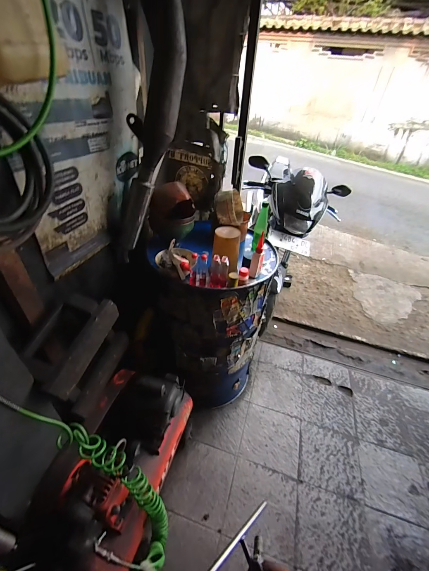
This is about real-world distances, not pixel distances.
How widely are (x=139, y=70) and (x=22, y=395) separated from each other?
3.371ft

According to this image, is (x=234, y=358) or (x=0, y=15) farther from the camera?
(x=234, y=358)

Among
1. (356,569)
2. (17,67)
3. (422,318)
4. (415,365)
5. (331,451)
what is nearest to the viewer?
(17,67)

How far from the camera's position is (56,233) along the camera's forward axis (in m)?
0.730

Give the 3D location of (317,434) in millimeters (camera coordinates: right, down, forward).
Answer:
(530, 766, 1328)

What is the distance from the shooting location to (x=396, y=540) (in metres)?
0.996

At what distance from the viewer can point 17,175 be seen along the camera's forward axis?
58.4cm

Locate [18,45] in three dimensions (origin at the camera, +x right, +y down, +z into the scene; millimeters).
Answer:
(-289, -354, 380)

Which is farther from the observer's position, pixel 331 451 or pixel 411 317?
pixel 411 317

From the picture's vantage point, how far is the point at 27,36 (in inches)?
15.37

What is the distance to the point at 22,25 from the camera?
383 mm

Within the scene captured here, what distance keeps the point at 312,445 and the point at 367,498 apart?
0.885 feet

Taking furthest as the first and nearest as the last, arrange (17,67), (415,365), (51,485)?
1. (415,365)
2. (51,485)
3. (17,67)

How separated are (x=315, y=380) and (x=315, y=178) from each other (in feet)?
3.911

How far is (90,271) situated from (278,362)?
4.207 feet

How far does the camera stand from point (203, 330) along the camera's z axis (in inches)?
40.92

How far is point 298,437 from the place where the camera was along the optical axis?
131.5 cm

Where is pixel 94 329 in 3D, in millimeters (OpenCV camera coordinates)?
(-347, 126, 746)

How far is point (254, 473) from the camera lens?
1.180 m

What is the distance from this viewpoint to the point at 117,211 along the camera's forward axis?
94.8cm

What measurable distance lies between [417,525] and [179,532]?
944mm

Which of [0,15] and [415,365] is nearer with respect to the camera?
[0,15]

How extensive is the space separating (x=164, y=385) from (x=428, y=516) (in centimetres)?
120.1
